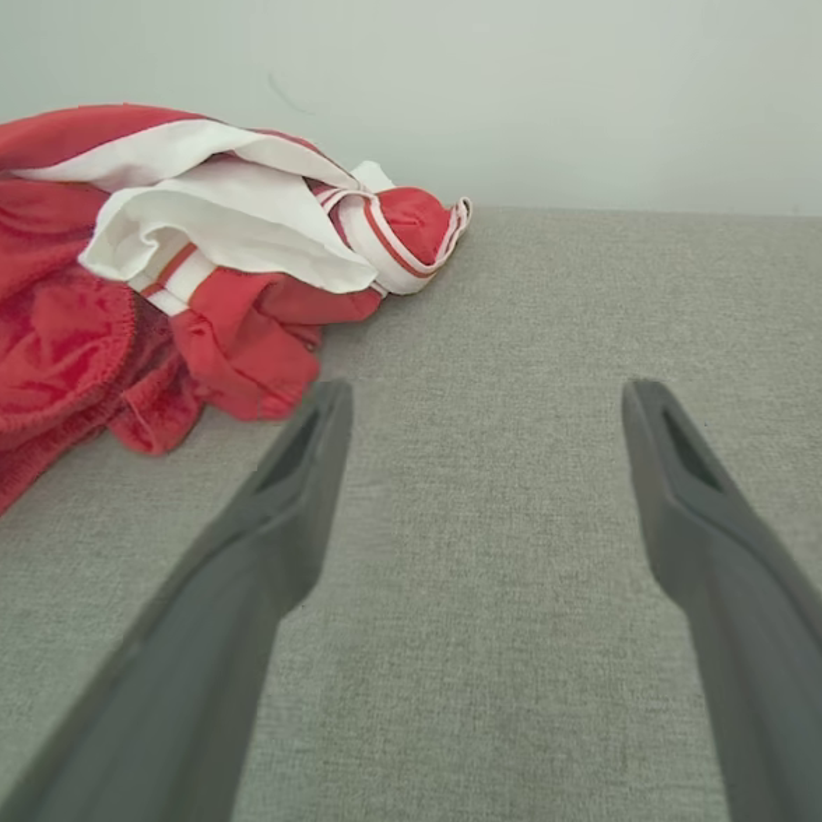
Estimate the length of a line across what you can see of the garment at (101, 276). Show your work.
Physical size ≈ 13.6 cm
Edge pixels: (37, 117), (170, 448)
Size in the image = √((170 − 37)² + (448 − 117)²) = 357 px
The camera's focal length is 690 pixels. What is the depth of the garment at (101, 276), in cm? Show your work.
Depth = focal length × physical size ÷ size in the image = 690 × 13.6 ÷ 357 = 26.3 cm
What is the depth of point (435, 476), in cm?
26.2
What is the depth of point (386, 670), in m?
0.211
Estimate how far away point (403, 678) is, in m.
0.209
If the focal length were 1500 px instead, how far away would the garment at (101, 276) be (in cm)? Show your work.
Depth = focal length × physical size ÷ size in the image = 1500 × 13.6 ÷ 357 = 57.1 cm
